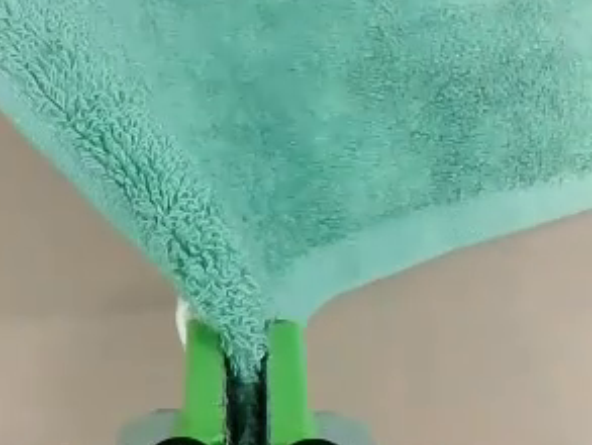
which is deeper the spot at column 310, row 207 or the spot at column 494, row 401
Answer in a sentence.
Of the spot at column 310, row 207 and the spot at column 494, row 401, the one sitting further away is the spot at column 494, row 401.
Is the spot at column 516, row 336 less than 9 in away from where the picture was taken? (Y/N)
N
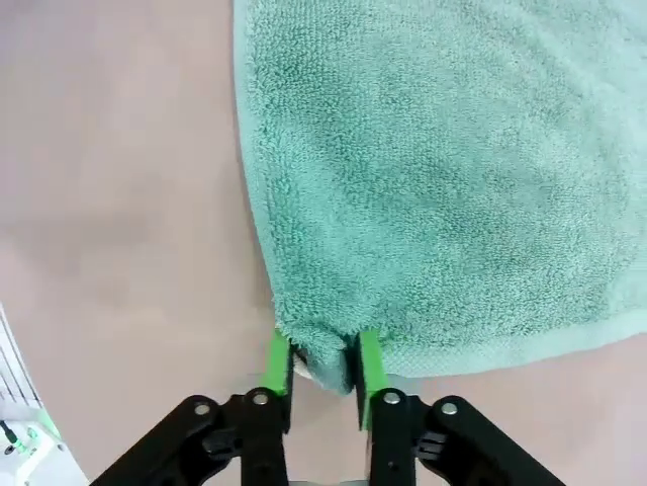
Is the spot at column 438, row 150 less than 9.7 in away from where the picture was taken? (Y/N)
Y
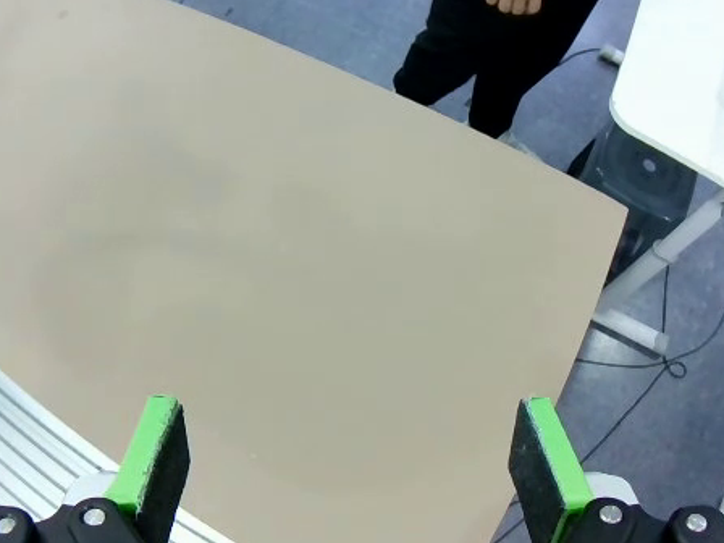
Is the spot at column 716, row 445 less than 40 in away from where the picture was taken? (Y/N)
N
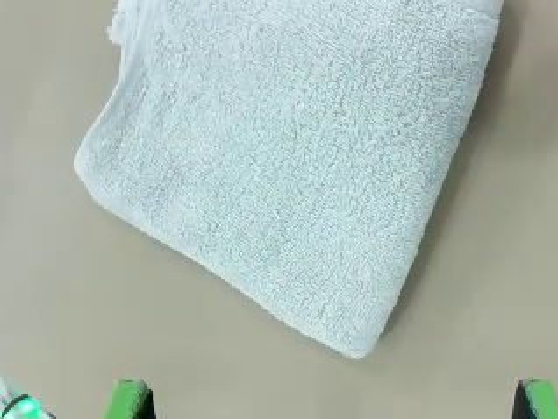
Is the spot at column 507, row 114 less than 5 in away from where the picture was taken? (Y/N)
N
